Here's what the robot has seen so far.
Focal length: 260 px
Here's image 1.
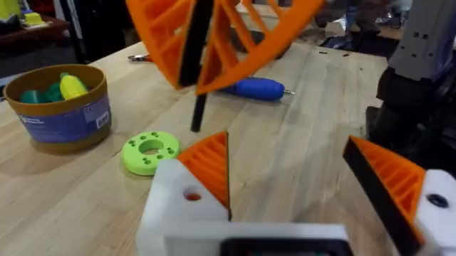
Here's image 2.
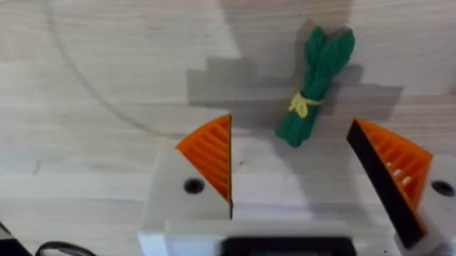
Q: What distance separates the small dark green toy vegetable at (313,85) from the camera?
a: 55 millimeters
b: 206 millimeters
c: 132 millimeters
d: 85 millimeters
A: b
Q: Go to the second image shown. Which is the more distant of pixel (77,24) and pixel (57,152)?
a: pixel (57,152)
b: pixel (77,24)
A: a
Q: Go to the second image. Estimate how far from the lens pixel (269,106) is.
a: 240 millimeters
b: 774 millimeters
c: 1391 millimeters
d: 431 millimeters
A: a
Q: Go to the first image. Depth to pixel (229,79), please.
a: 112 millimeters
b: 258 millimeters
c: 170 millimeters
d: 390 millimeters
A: a
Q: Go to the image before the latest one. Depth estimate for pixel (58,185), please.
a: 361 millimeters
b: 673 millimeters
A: a
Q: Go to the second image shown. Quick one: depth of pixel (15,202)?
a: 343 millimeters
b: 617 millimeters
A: a
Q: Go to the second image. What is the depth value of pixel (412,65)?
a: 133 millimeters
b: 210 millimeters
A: b
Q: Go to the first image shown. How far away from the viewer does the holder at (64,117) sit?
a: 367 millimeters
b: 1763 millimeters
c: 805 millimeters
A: a
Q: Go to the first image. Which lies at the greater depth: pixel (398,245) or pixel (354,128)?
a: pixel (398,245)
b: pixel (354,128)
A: b
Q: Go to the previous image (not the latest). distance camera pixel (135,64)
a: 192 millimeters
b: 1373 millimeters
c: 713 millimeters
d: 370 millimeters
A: c
